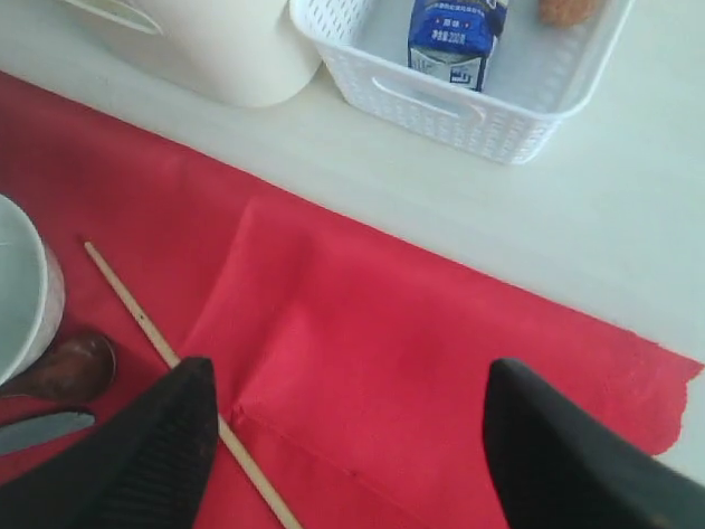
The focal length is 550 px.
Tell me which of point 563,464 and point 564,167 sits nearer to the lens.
Point 563,464
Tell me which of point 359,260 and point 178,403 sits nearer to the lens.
Point 178,403
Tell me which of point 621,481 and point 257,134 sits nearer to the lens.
Point 621,481
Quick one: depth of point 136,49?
12.8 inches
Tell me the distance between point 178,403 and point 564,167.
11.2 inches
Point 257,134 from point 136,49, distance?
3.3 inches
